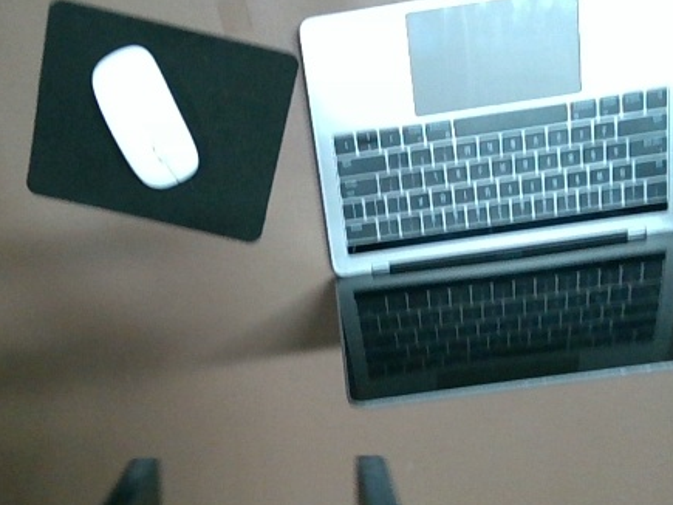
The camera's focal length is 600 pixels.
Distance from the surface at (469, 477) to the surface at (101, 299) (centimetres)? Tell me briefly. Straight line: 38.7cm.
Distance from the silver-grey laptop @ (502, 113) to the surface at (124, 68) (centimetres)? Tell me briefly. Straight line: 30.5cm.
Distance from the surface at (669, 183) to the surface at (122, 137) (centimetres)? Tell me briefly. Straight line: 45.3cm.
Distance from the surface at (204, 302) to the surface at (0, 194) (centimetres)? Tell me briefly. Straight line: 20.0cm.
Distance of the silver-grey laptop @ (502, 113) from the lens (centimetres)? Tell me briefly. Roughly 49.8cm.
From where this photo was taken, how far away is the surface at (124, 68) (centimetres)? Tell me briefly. 46.5cm or so.
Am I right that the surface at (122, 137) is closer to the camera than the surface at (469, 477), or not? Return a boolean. true
